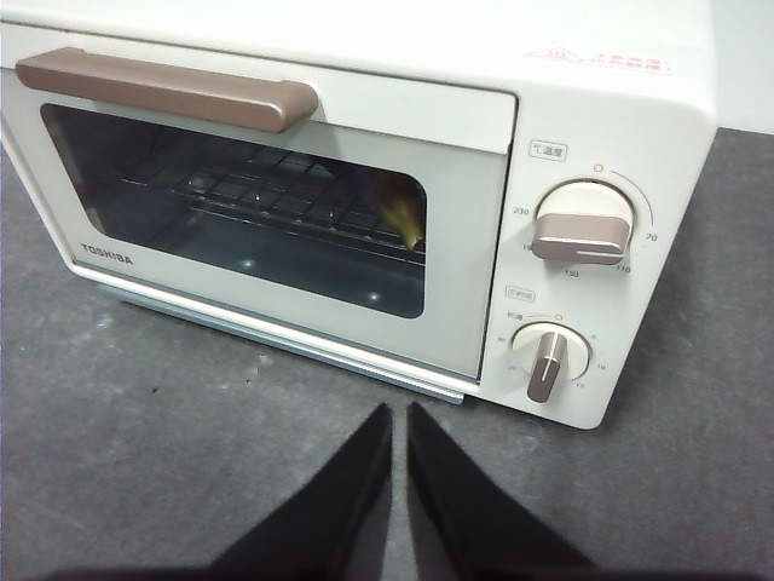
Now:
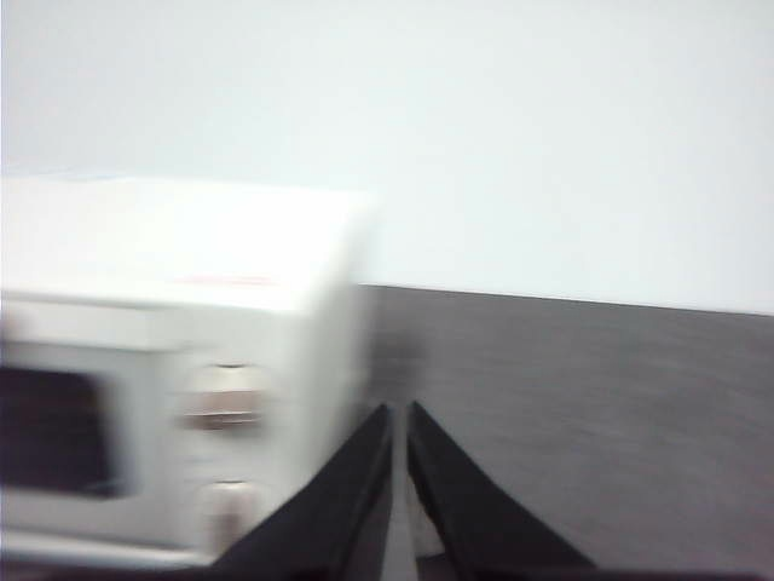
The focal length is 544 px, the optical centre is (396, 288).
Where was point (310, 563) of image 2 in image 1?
on the gripper
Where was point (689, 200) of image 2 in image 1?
out of view
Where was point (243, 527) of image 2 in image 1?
[568, 377]
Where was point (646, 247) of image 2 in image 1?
out of view
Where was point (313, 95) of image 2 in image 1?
out of view
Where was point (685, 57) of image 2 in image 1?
out of view
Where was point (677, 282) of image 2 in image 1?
out of view
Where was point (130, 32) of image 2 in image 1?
out of view
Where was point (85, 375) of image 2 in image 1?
[406, 174]
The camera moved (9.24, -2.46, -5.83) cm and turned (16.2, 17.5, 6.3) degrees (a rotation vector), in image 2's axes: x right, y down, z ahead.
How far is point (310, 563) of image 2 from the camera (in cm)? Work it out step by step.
Match in image 1: it moves with the camera, so can't triangulate
Depth by eye ~ 6.6 cm
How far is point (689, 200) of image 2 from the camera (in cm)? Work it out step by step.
Match in image 1: out of view, so can't triangulate
Depth by eye ~ 69.8 cm
